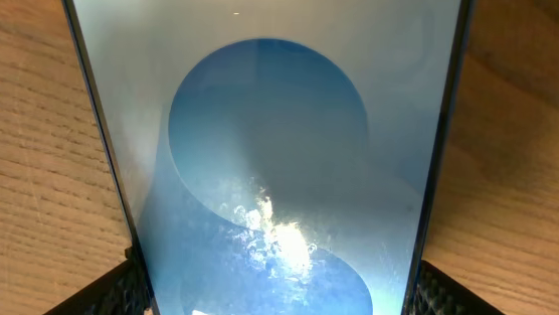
Estimate the distance between the camera and the spot at (366, 9).

The spot at (366, 9) sits about 6.2 centimetres away.

For the log: distance between the spot at (366, 9) and the spot at (524, 45)?

Around 4.1 centimetres.

Tell me how far into the scene the spot at (39, 5) sits, measured from the camera.

Roughly 6.7 centimetres from the viewpoint.

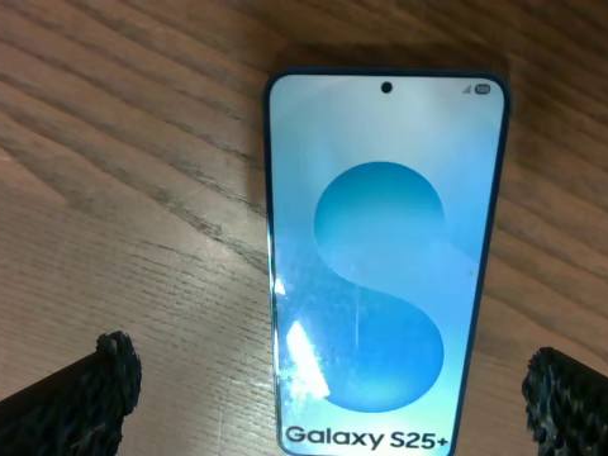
Estimate the distance between the camera and the spot at (373, 55).

The spot at (373, 55) sits about 12.6 centimetres away.

For the log: distance between the spot at (37, 365) and the spot at (403, 385)?

Around 15.3 centimetres.

Tell me how far into the scene the spot at (443, 328) sits, measured from the camera.

Roughly 14.5 centimetres from the viewpoint.

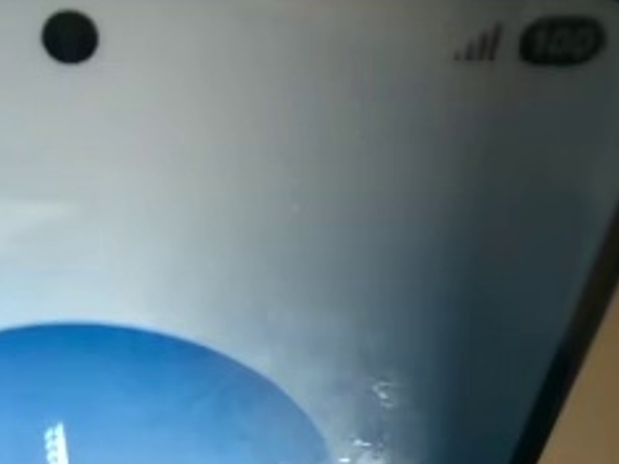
Estimate the distance between the camera and the spot at (318, 315).

The spot at (318, 315) sits about 6.5 centimetres away.

For the log: distance between the spot at (539, 77) and the spot at (119, 402)?

Around 3.8 centimetres.

Tell me how far into the scene the spot at (179, 232) sits, measured from the camera.

Roughly 5.9 centimetres from the viewpoint.

